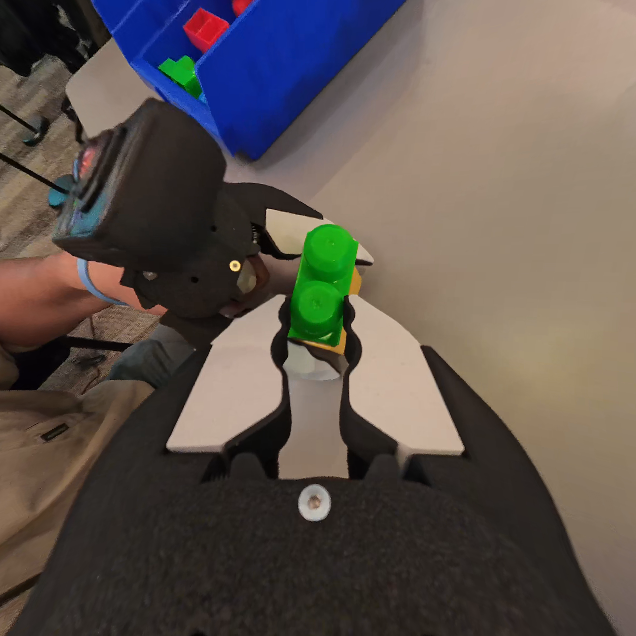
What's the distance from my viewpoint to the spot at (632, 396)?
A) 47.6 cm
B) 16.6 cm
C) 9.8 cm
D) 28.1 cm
B

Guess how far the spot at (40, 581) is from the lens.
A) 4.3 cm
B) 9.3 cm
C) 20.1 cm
A

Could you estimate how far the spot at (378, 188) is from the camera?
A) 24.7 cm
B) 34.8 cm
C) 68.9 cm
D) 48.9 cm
A

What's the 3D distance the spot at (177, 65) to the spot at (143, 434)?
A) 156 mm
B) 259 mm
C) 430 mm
C

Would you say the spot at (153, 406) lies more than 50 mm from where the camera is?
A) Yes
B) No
A

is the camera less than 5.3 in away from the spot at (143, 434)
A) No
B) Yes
B

